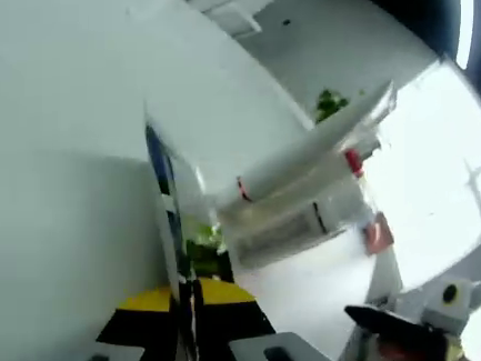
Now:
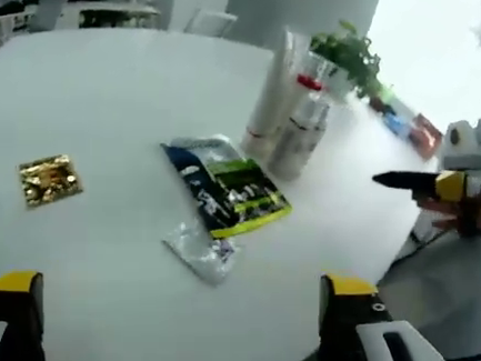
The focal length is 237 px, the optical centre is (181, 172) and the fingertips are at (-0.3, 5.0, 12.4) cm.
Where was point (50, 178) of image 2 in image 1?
out of view
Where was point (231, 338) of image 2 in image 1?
out of view
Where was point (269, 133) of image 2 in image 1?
[263, 200]
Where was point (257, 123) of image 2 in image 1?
[256, 182]
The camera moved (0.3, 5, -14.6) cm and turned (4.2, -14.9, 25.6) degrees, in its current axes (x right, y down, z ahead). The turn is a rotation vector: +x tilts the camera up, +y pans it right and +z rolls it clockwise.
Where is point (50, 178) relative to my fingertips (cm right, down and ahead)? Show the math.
In image 1: out of view, so can't triangulate
Depth ≈ 23.3 cm
Right of the camera ≈ -14.5 cm
Down from the camera ≈ 0.7 cm
From the fingertips = (right, down, depth) - fingertips = (-14.5, 0.7, 23.3) - (-0.3, 5.0, 12.4) = (-14.2, -4.3, 10.9) cm
Between the fingers? no
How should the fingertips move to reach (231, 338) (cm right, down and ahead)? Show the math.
In image 1: out of view, so can't triangulate
Depth ≈ 15.2 cm
Right of the camera ≈ 4.0 cm
Down from the camera ≈ 13.3 cm
From the fingertips = (right, down, depth) - fingertips = (4.0, 13.3, 15.2) - (-0.3, 5.0, 12.4) = (4.3, 8.3, 2.8) cm
Between the fingers? no
